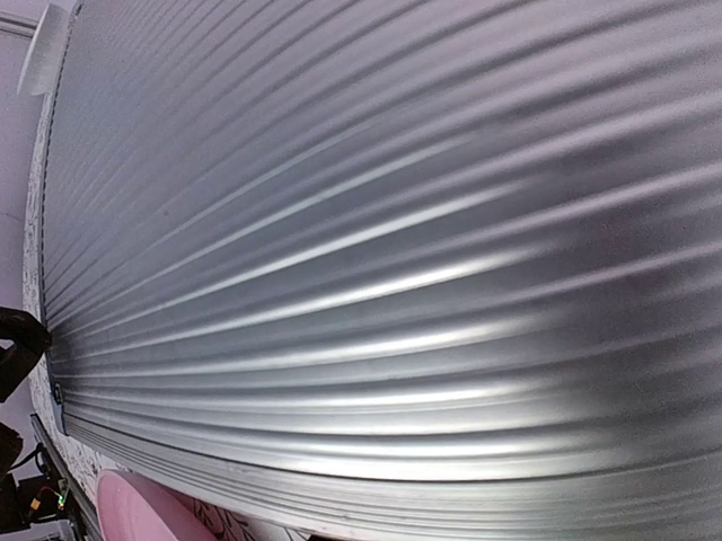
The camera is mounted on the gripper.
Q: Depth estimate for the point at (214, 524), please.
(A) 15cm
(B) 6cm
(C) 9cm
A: A
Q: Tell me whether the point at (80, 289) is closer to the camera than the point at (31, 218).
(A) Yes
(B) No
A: A
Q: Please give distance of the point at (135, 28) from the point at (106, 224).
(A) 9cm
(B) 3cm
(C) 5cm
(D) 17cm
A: C
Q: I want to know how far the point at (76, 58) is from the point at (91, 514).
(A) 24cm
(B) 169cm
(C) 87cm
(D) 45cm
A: D
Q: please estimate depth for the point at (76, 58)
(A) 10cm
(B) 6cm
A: A
